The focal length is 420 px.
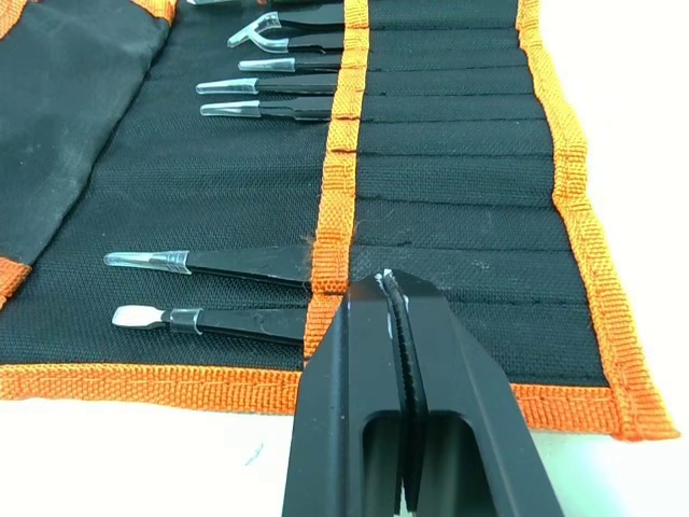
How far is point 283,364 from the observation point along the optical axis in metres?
0.103

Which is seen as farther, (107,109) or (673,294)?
(107,109)

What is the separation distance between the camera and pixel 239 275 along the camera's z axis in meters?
0.113

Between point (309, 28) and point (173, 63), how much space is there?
2.39 inches

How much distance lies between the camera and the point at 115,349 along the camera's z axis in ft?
0.355

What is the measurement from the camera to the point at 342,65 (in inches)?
6.42

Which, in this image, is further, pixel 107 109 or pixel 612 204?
pixel 107 109

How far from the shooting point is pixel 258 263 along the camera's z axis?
0.113 metres

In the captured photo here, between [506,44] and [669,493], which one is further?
[506,44]

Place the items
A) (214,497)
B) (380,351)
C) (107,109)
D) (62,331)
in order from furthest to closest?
(107,109), (62,331), (214,497), (380,351)

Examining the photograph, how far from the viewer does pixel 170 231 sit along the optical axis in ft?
0.408

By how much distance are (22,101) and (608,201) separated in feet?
0.681

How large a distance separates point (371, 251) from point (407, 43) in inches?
4.11

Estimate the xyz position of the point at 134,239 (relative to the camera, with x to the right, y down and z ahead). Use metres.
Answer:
(-0.063, -0.005, 0.125)

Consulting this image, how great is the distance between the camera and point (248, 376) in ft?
0.332

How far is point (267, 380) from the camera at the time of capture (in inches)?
3.95

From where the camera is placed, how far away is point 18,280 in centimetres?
12.2

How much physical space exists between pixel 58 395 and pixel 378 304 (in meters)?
0.086

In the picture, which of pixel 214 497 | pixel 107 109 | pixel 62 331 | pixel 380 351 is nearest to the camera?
pixel 380 351

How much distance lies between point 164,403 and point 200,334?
0.018 meters

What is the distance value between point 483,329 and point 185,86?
0.488 feet

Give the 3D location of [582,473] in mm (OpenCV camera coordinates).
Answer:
(50, 45, 88)

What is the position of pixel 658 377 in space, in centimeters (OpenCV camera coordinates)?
(7.1, 2.7, 9.4)
